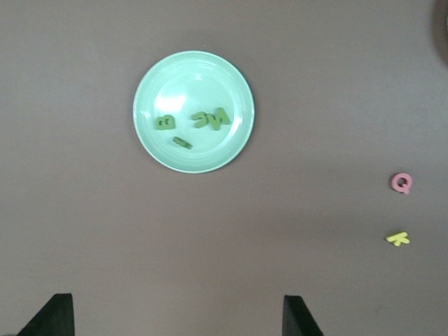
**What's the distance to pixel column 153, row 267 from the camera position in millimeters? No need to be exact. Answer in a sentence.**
The z-distance from the camera to pixel column 153, row 267 is 646 mm.

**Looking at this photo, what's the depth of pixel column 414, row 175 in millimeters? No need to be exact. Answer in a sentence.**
The distance between the lens and pixel column 414, row 175 is 638 mm.

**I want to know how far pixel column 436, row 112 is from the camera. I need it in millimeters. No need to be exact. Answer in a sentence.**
Along the camera's viewing axis, pixel column 436, row 112 is 626 mm out.

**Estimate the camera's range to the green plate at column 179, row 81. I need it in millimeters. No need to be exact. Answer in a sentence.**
From the viewpoint of this photo, the green plate at column 179, row 81 is 605 mm away.

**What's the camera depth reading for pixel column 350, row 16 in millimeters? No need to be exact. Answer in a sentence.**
Pixel column 350, row 16 lies at roughly 603 mm from the camera.

